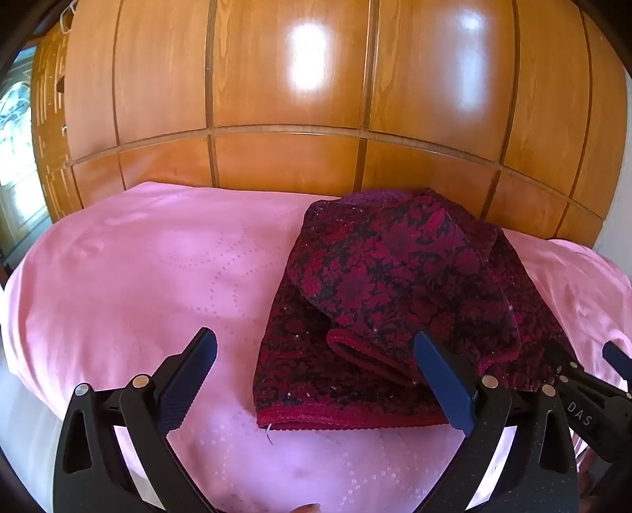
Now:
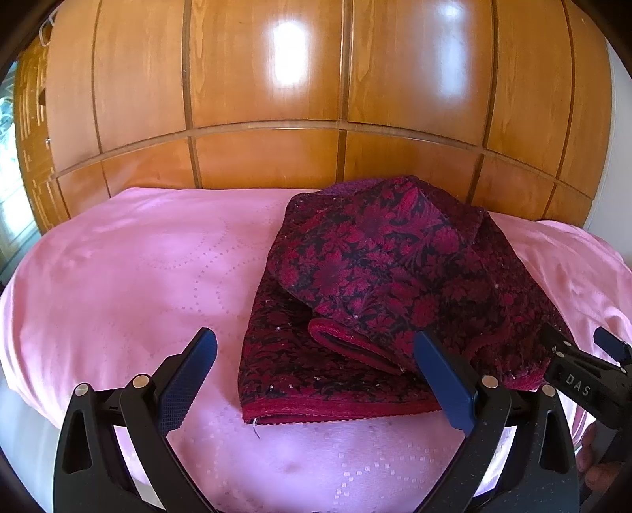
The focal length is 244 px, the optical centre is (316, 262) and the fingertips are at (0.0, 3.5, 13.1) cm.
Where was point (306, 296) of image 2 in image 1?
[328, 307]
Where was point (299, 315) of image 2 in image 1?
[316, 324]
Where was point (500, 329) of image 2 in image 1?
[511, 349]
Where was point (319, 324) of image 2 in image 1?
[338, 334]
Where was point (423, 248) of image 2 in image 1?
[445, 268]
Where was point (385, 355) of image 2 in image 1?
[400, 368]
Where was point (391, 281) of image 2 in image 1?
[412, 297]
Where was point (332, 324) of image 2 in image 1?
[351, 336]
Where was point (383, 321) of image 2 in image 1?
[401, 336]
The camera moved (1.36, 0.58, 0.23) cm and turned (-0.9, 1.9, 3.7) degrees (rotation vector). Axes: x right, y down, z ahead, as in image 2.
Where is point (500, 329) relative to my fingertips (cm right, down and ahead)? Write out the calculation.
Same point in image 1: (511, 349)
Lens distortion: too large to triangulate
Depth ~ 14.5 cm
Right of the camera ~ 14.5 cm
Down from the camera ~ 5.3 cm
Offset = (right, down, depth) - fingertips = (14.5, 5.3, 14.5) - (0.0, 3.5, 13.1) = (14.5, 1.8, 1.4) cm
Between the fingers? no
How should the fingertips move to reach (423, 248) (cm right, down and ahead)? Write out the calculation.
Same point in image 1: (445, 268)
Lens distortion: too large to triangulate
Depth ~ 17.1 cm
Right of the camera ~ 8.1 cm
Down from the camera ~ -1.0 cm
Offset = (right, down, depth) - fingertips = (8.1, -1.0, 17.1) - (0.0, 3.5, 13.1) = (8.1, -4.5, 4.0) cm
Between the fingers? no
